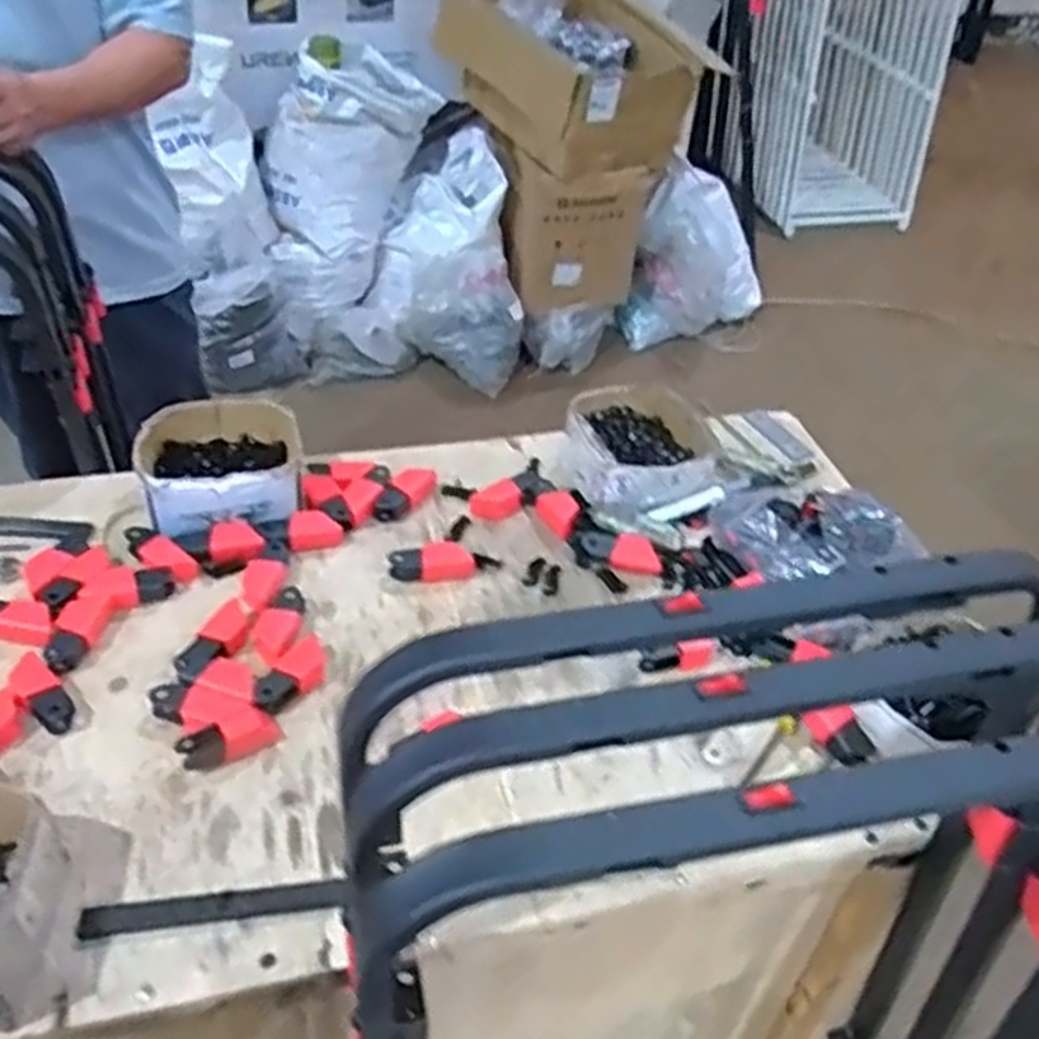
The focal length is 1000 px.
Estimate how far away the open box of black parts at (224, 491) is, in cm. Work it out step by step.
Endpoints: (132, 464), (302, 464)
Physical size ≈ 18.7 cm
Apparent size = 302 - 132 = 170 px
Distance from the camera = focal length · physical size / apparent size = 1000 · 18.7 / 170 = 110.0 cm
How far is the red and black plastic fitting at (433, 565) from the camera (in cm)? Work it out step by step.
Endpoints: (388, 569), (474, 559)
Physical size ≈ 9.0 cm
Apparent size = √((474 - 388)² + (569 - 559)²) = 87 px
Distance from the camera = focal length · physical size / apparent size = 1000 · 9.0 / 87 = 103.4 cm
